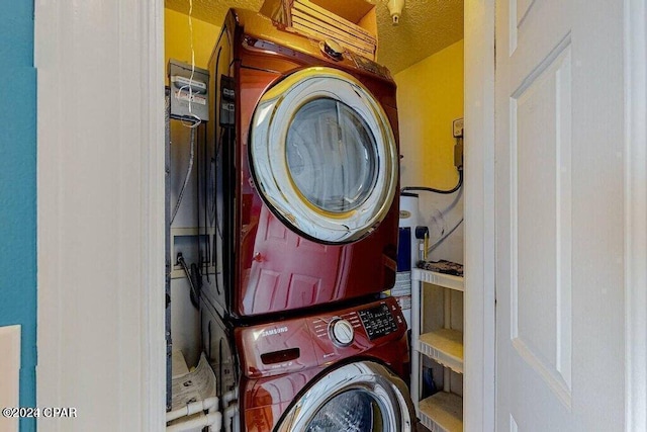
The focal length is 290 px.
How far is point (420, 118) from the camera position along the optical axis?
1937mm

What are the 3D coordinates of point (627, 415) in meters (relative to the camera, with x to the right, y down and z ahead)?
(0.37, 0.24, 0.36)

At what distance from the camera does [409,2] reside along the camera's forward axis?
142 centimetres

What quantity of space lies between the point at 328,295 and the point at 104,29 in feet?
2.75

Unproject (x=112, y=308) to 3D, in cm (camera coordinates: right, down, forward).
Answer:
(-27, 12, 38)

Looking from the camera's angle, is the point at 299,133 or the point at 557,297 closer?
the point at 557,297

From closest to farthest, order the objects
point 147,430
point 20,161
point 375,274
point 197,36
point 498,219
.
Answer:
point 20,161 → point 147,430 → point 498,219 → point 375,274 → point 197,36

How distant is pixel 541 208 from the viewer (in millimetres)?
616

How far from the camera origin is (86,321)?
359 millimetres

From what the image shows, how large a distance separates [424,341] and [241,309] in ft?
3.38

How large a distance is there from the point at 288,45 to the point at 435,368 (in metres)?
1.78

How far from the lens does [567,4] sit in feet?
1.70

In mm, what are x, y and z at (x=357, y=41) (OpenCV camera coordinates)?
(152, -779, 1320)

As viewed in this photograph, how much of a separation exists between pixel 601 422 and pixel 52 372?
709mm

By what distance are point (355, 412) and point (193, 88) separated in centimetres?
133

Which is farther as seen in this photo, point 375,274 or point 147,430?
point 375,274

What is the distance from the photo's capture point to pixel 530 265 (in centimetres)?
67

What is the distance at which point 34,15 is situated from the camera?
1.13 feet

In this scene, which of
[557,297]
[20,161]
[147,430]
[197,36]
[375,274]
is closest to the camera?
[20,161]

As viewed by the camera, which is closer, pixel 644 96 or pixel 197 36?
pixel 644 96

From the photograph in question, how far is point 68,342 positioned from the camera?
349 mm

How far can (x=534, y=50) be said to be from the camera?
0.67 m

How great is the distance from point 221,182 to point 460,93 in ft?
4.75
